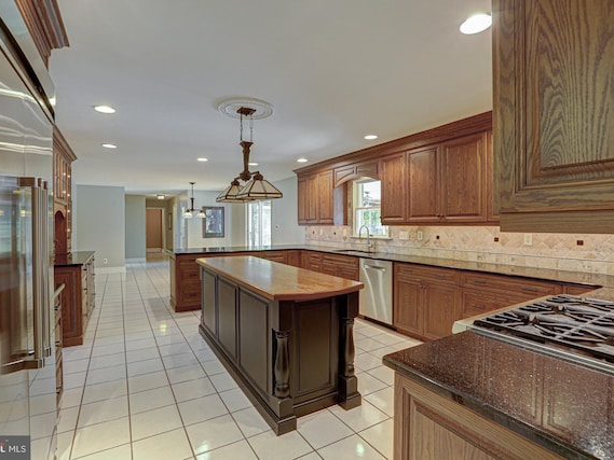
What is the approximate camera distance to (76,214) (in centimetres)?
798

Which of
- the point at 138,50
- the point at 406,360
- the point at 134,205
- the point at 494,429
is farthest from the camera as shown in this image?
the point at 134,205

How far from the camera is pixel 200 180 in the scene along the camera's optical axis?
7.88 m

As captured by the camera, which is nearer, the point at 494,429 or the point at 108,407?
the point at 494,429

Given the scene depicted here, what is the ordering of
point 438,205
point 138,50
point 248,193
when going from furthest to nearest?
point 438,205 > point 248,193 > point 138,50

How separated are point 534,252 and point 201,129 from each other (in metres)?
3.69

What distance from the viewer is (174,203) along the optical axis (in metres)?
12.3

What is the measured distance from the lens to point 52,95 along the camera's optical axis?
1481 mm

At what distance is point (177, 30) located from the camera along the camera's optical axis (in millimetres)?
1795

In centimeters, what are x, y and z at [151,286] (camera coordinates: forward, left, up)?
(676, 326, -117)

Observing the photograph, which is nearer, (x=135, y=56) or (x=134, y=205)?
(x=135, y=56)

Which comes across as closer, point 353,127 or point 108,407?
point 108,407

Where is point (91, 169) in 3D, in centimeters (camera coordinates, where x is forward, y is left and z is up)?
(609, 409, 114)

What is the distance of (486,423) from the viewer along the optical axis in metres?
0.80

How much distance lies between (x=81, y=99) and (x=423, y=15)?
2724 millimetres

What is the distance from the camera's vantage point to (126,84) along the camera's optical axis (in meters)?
2.45

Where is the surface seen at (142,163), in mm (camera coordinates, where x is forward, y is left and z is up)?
(5579, 2840, 1157)

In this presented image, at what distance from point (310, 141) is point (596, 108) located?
3642mm

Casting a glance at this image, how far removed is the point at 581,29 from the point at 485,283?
8.43 feet

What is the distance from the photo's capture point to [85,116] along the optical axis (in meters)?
3.17

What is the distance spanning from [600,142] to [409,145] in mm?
3461

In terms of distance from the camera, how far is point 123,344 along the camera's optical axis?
355cm

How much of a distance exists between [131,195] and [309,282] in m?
11.1
